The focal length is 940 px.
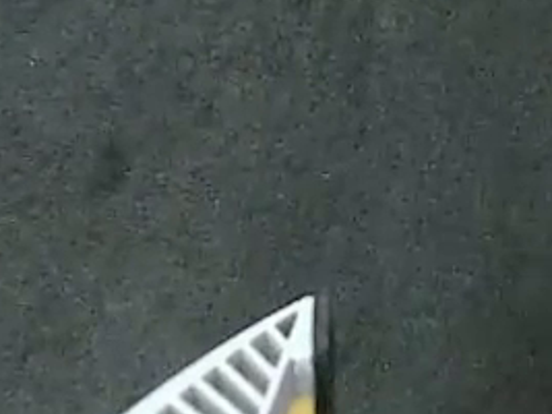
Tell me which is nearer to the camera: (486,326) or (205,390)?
(205,390)

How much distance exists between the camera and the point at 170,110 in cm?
23.3

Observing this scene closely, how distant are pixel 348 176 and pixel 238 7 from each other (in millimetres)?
52

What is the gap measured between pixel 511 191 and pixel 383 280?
0.128ft

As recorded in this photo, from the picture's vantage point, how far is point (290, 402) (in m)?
0.113

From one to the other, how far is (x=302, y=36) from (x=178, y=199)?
52mm

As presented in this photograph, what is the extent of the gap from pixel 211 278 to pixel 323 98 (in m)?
0.052

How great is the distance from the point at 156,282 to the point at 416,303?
0.201ft

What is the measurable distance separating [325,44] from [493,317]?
0.079m

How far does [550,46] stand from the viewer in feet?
0.772

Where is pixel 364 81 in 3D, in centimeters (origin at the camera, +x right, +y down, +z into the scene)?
(2.2, -3.1, 23.4)

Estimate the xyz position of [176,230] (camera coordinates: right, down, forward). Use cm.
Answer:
(-2.3, 0.6, 22.7)

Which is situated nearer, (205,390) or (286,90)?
(205,390)

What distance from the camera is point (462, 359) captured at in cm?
21.9

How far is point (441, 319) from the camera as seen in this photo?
0.725 ft

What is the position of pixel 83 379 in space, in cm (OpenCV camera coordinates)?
(-4.3, 3.9, 22.0)

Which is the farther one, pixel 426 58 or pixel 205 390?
pixel 426 58

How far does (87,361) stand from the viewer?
0.221 metres

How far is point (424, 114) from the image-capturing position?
0.232m

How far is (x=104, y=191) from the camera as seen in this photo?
0.752 feet

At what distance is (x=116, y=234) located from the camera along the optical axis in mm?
227
